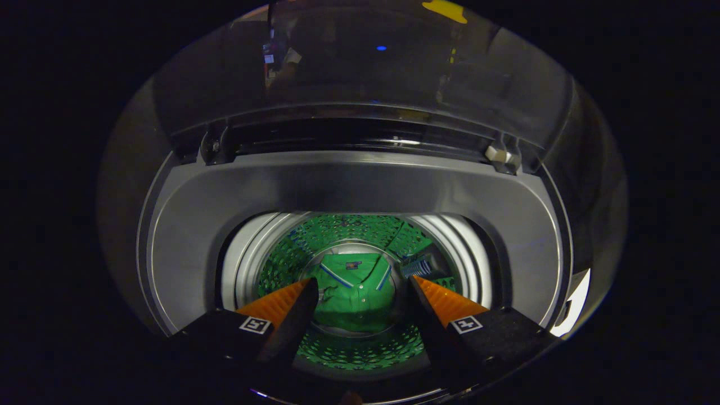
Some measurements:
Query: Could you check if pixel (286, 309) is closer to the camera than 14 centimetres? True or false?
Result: True.
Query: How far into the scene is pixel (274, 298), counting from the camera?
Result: Its depth is about 10.6 centimetres.
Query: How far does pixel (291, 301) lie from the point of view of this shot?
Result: The camera is 10.5 centimetres from pixel (291, 301).
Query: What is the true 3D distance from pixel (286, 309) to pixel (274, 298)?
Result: I'd say 2.0 centimetres.
